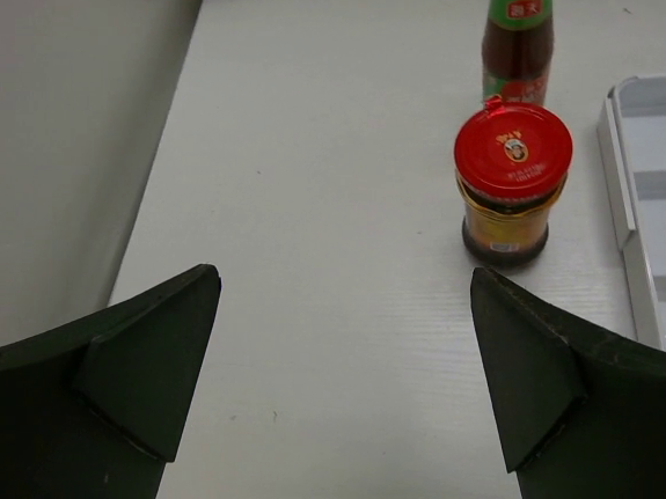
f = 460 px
Lateral shift needed to align the end effector with the white ridged plastic tray at (645, 175)?
(A) right: 22.8cm (B) left: 22.8cm
A
the green label at (520, 20) less than 51cm from the end effector fingertips
(A) Yes (B) No
A
Could you tell me how far to the left or right the red lid at (514, 181) is from the fingers?
(A) right: 9.1cm (B) left: 9.1cm
A
How much reach is still needed along the approach axis to get level with the red lid at (514, 181)?
(A) 9.8cm (B) 6.8cm (C) 4.8cm
A
